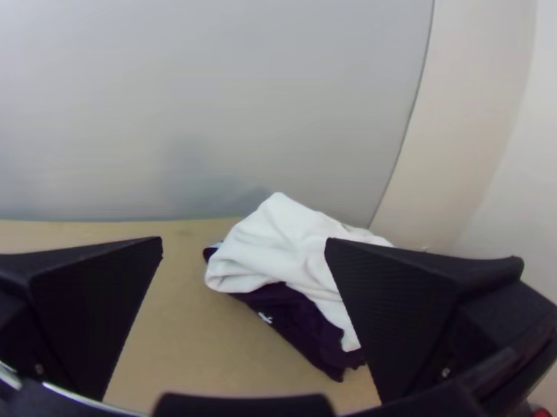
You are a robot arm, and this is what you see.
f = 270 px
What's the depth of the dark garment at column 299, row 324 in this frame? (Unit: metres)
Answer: 0.350 metres
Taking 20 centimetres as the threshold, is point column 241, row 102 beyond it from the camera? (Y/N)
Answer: Y
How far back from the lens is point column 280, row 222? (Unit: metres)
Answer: 0.422 metres
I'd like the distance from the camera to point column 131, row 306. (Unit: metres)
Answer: 0.077 metres
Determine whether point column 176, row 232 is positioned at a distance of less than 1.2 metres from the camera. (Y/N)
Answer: Y
